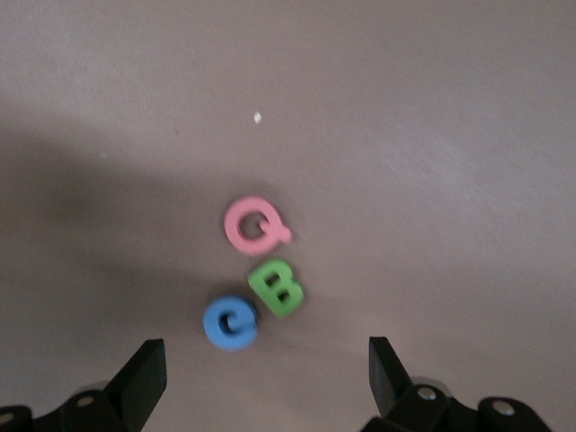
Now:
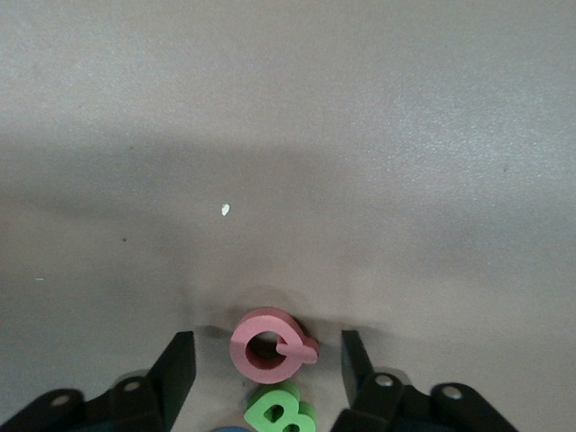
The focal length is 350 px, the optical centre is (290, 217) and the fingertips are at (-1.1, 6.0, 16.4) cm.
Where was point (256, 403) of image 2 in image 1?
[258, 269]
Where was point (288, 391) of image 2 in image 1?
[283, 260]
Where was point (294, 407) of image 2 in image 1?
[287, 273]
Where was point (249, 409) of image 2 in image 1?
[252, 274]
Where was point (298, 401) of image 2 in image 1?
[290, 269]
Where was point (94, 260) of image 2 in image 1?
[149, 146]
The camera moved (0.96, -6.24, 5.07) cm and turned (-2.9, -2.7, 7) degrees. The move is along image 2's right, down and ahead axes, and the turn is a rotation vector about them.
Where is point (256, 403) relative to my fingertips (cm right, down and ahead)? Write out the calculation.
Match in image 1: (258, 269)
Lens distortion: small
With the camera's turn undone = (258, 269) rotated by (2.9, 2.7, -7) degrees = (280, 253)
Parallax in y = 253 - 403 = -150 px
Pixels from centre = 253 - 217 = 36 px
Depth = (focal length * move down - pixels from centre * move ahead) / parallax = (350 * (-6.24) - 36 * 5.07) / (-150) = (-2184 - 182.52) / (-150) = -2366.52 / (-150) = 15.8 cm
Right of the camera = (x - centre x) * depth / focal length = (256 - 290) * 15.8 / 350 = -1.5 cm
Down from the camera = (y - centre y) * depth / focal length = (403 - 217) * 15.8 / 350 = 8.4 cm
From the fingertips = (right, down, depth) - fingertips = (-1.5, 8.4, 15.8) - (-1.1, 6.0, 16.4) = (-0.4, 2.4, -0.6) cm
Would closing now pinch that exact spot? no
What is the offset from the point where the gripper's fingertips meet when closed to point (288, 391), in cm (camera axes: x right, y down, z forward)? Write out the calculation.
Match in image 1: (283, 260)
Lens distortion: small
With the camera's turn undone = (283, 260) rotated by (2.9, 2.7, -7) degrees = (304, 242)
Parallax in y = 242 - 391 = -149 px
Pixels from centre = 242 - 217 = 25 px
Depth = (focal length * move down - pixels from centre * move ahead) / parallax = (350 * (-6.24) - 25 * 5.07) / (-149) = (-2184 - 126.75) / (-149) = -2310.75 / (-149) = 15.5 cm
Right of the camera = (x - centre x) * depth / focal length = (288 - 290) * 15.5 / 350 = -0.1 cm
Down from the camera = (y - centre y) * depth / focal length = (391 - 217) * 15.5 / 350 = 7.7 cm
From the fingertips = (right, down, depth) - fingertips = (-0.1, 7.7, 15.5) - (-1.1, 6.0, 16.4) = (1.0, 1.7, -0.9) cm
Would closing now pinch that exact spot? maybe
